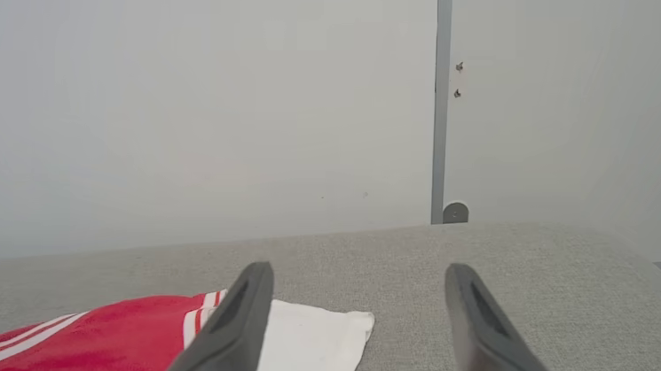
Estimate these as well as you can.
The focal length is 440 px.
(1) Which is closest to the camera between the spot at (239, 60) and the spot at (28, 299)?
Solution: the spot at (28, 299)
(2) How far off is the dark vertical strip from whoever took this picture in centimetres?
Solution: about 60.5cm
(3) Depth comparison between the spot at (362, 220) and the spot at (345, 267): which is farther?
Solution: the spot at (362, 220)
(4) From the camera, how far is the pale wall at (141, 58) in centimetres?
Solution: about 55.8cm
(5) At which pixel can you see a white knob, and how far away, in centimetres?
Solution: I'd need a view that shows the white knob, and this one doesn't.
